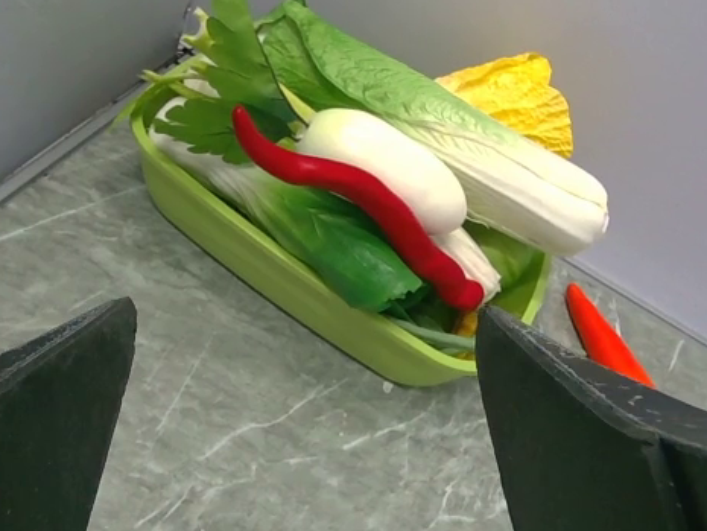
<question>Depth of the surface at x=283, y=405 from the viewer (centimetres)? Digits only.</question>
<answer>43.5</answer>
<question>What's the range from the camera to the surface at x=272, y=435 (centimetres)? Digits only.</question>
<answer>41.8</answer>
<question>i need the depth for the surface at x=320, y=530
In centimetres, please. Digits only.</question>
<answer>39.1</answer>
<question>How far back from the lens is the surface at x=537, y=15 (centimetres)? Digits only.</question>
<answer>55.4</answer>
